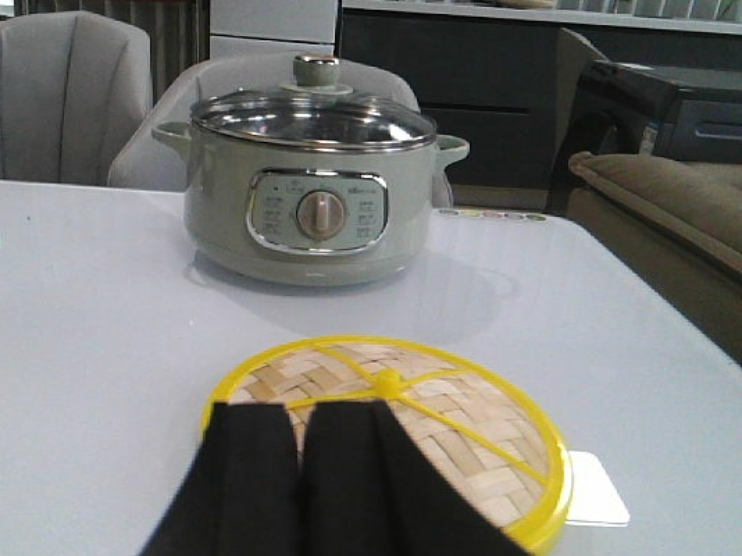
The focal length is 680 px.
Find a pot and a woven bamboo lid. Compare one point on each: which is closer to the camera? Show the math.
Pot: at (314, 178), depth: about 56.3 cm
Woven bamboo lid: at (487, 437), depth: about 39.3 cm
Compare the depths: 39.3 < 56.3
Closer to the camera: woven bamboo lid
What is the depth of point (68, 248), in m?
0.695
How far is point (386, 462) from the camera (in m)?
0.098
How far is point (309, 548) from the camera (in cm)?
8.6
